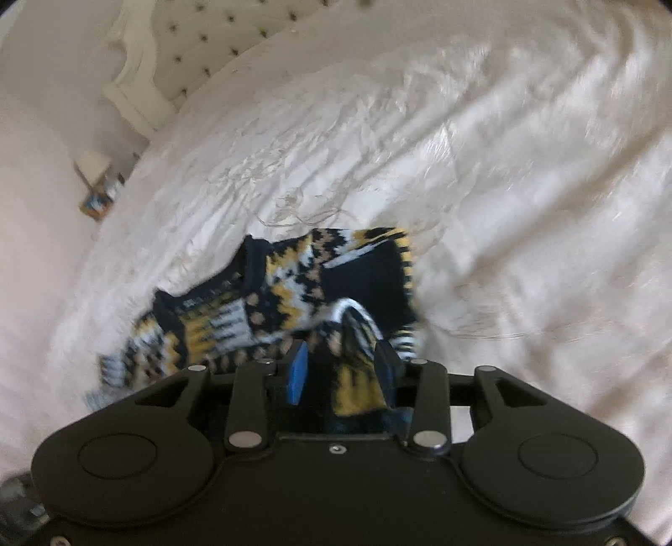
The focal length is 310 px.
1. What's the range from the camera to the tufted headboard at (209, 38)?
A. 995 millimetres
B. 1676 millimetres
A
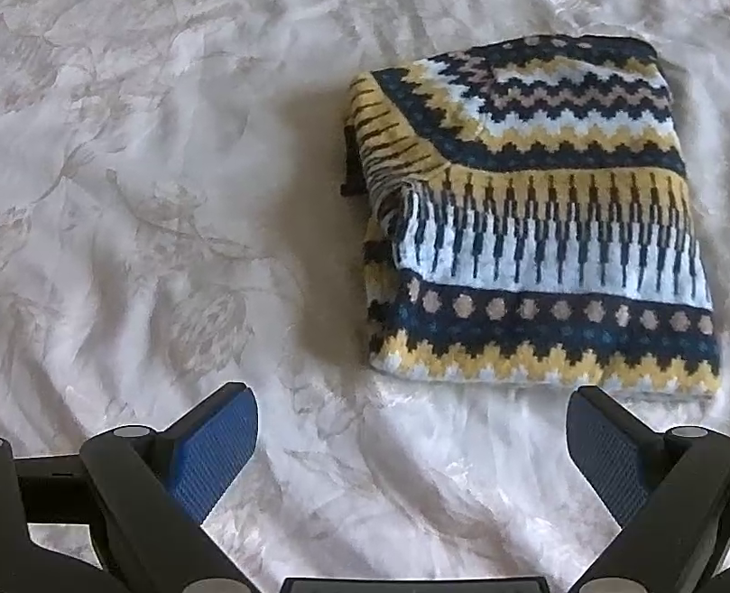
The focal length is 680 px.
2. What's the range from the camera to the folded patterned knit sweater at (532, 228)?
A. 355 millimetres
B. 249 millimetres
A
